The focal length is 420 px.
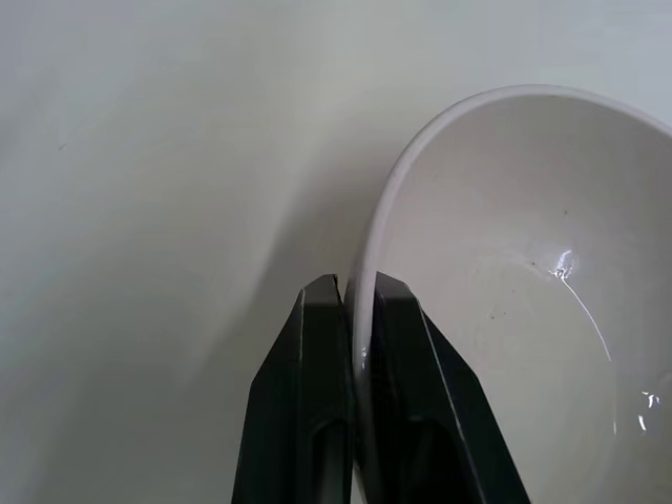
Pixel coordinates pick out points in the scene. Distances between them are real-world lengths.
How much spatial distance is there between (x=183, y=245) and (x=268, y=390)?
0.280 feet

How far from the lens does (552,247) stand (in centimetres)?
13.8

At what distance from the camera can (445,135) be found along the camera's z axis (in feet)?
0.282

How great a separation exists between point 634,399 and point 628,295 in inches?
1.35

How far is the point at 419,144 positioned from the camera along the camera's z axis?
0.079 m

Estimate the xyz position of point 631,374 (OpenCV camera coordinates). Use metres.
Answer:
(0.100, 0.041, 0.136)

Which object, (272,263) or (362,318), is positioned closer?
(362,318)

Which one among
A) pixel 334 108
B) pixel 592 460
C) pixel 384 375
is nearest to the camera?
pixel 384 375

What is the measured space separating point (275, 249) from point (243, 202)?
0.021m

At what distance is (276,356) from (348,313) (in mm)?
16

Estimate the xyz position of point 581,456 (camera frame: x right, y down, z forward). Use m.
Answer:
(0.079, 0.064, 0.129)

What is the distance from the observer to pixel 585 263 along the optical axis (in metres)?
0.138

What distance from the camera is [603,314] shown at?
139 millimetres

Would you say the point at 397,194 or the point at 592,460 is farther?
the point at 592,460

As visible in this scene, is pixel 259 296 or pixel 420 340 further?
pixel 259 296

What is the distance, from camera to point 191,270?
0.131m

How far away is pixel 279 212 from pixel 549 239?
91mm

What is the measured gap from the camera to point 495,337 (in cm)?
12.9

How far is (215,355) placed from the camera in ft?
0.400

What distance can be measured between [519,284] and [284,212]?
82 millimetres

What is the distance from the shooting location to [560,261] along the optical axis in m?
0.139

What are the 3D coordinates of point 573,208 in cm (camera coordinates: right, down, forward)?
(7.8, -1.4, 13.3)

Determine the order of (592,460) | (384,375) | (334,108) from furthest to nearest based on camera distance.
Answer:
(334,108)
(592,460)
(384,375)
